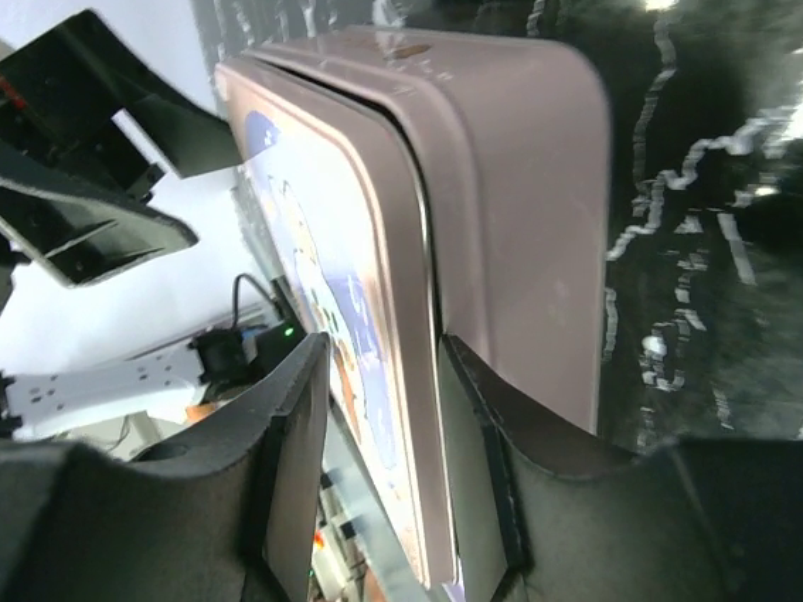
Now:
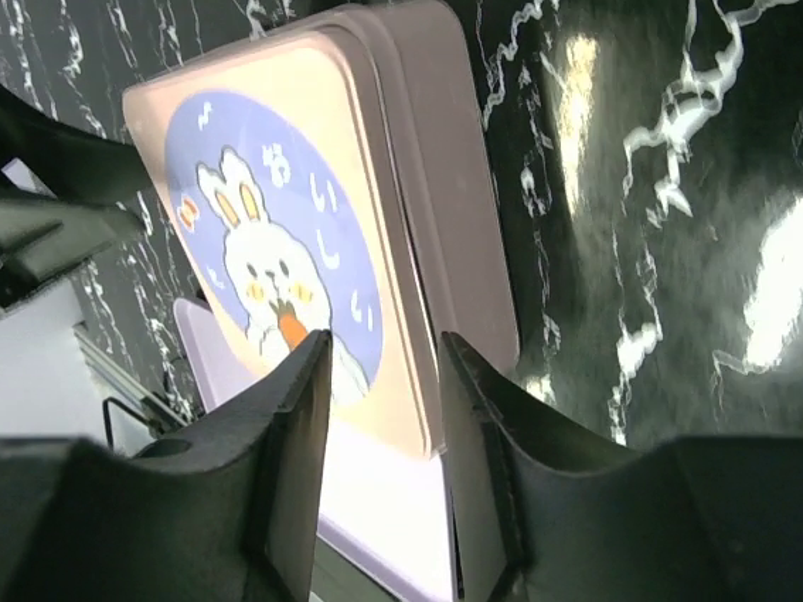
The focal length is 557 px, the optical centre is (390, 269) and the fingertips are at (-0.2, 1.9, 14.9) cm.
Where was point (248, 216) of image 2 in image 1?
[308, 254]
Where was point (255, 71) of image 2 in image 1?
[303, 132]
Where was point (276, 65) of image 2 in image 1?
[311, 141]
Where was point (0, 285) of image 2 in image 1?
[72, 262]
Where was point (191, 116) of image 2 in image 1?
[259, 131]
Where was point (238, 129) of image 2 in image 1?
[292, 175]
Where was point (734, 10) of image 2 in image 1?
out of view
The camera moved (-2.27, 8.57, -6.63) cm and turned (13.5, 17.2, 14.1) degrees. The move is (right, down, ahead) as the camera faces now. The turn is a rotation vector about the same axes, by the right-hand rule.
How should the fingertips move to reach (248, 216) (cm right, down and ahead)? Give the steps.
In image 1: (308, 254)
Lens distortion: small
Corrected for the turn = (308, 254) rotated by (-13.5, -17.2, -14.1) degrees = (135, 438)
Shift in y = 438 - 216 = 222 px
Pixels from centre = 438 - 269 = 169 px
Depth = (focal length * move down - pixels from centre * move ahead) / shift = (557 * 8.57 - 169 * (-6.63)) / 222 = (4773.49 - (-1120.47)) / 222 = 5893.96 / 222 = 26.5 cm
Right of the camera = (x - centre x) * depth / focal length = (248 - 390) * 26.5 / 557 = -6.8 cm
Down from the camera = (y - centre y) * depth / focal length = (216 - 269) * 26.5 / 557 = -2.5 cm
Offset = (right, down, depth) - fingertips = (-6.8, -2.5, 26.5) - (-0.2, 1.9, 14.9) = (-6.6, -4.4, 11.6) cm
Between the fingers? no
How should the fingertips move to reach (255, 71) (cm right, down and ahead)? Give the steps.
In image 1: (303, 132)
Lens distortion: small
Corrected for the turn = (303, 132) rotated by (-13.5, -17.2, -14.1) degrees = (105, 307)
Shift in y = 307 - 71 = 236 px
Pixels from centre = 307 - 269 = 38 px
Depth = (focal length * move down - pixels from centre * move ahead) / shift = (557 * 8.57 - 38 * (-6.63)) / 236 = (4773.49 - (-251.94)) / 236 = 5025.43 / 236 = 21.3 cm
Right of the camera = (x - centre x) * depth / focal length = (255 - 390) * 21.3 / 557 = -5.2 cm
Down from the camera = (y - centre y) * depth / focal length = (71 - 269) * 21.3 / 557 = -7.6 cm
Offset = (right, down, depth) - fingertips = (-5.2, -7.6, 21.3) - (-0.2, 1.9, 14.9) = (-5.0, -9.5, 6.4) cm
Between the fingers? no
